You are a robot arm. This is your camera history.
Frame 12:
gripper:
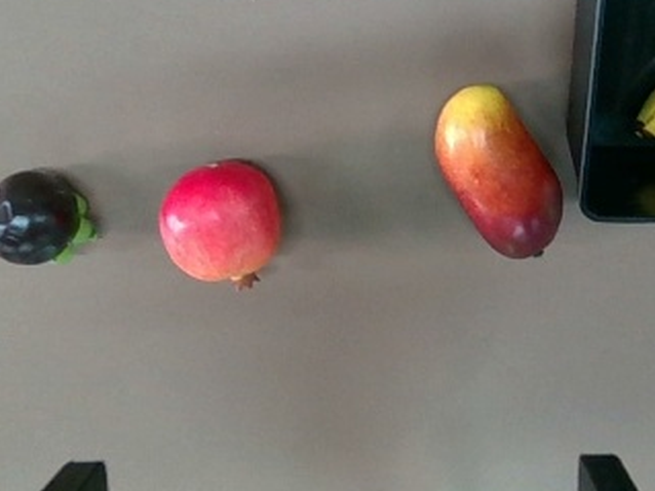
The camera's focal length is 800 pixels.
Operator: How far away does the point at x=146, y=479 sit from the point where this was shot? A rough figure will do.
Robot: About 70 cm
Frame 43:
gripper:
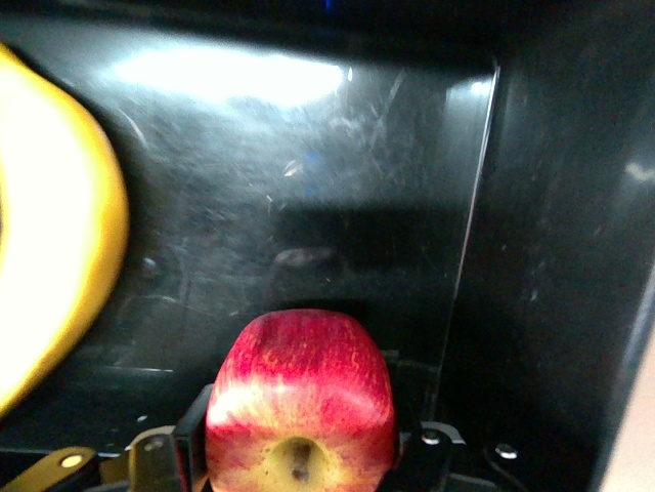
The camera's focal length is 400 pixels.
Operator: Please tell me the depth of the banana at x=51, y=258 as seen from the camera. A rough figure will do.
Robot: About 15 cm
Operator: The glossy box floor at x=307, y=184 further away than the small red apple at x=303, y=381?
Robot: Yes
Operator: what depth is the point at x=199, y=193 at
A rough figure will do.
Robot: About 18 cm
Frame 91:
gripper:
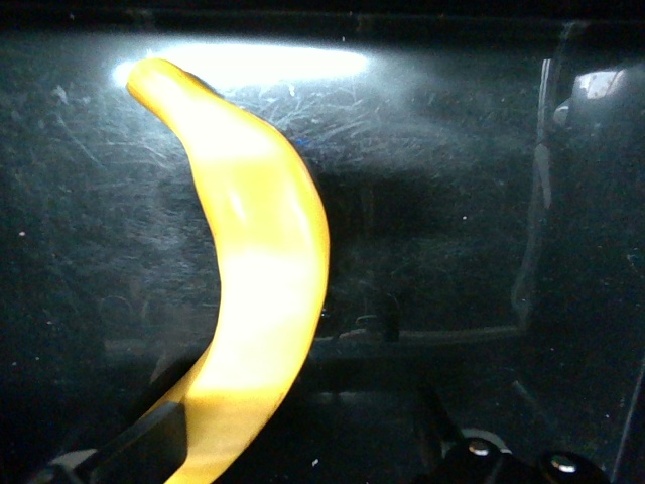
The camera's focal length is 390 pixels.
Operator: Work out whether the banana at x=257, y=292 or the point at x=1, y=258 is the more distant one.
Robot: The point at x=1, y=258
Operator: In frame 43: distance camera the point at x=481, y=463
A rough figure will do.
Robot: About 11 cm
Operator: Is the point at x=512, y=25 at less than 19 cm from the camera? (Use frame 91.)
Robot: Yes
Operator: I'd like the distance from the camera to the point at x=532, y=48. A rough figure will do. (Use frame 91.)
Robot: About 14 cm
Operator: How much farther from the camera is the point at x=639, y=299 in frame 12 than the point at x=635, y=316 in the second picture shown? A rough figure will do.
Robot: 48 cm
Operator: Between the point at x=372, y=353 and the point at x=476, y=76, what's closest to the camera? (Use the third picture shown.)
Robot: The point at x=476, y=76
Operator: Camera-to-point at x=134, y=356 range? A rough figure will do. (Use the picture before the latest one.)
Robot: About 20 cm
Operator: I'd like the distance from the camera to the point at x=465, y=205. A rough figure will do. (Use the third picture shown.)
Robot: About 15 cm
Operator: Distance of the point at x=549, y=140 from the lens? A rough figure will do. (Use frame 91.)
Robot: About 15 cm
